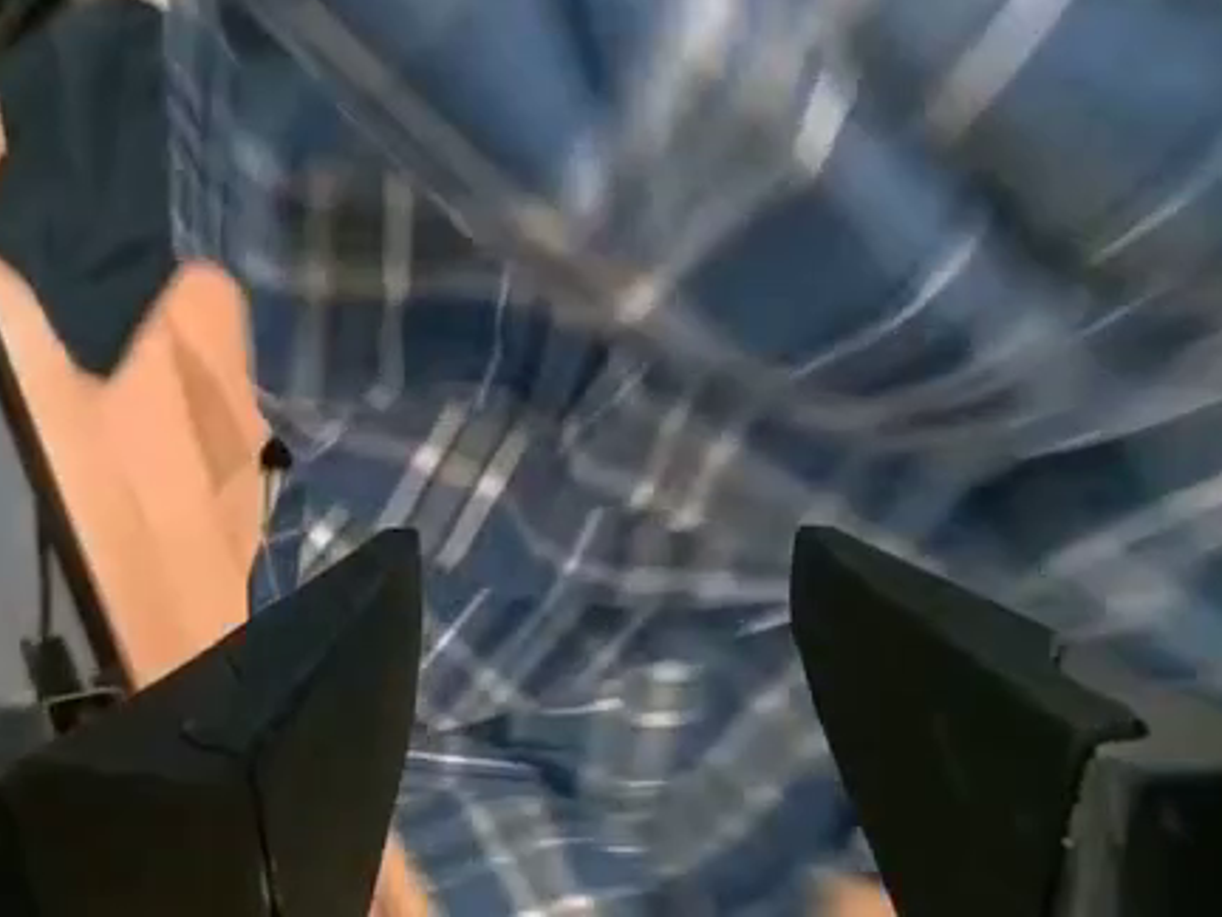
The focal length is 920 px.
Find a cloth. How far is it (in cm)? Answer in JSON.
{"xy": [74, 222], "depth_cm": 54.1}
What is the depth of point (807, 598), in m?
0.10
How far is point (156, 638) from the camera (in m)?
0.48
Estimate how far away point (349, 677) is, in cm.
7.5
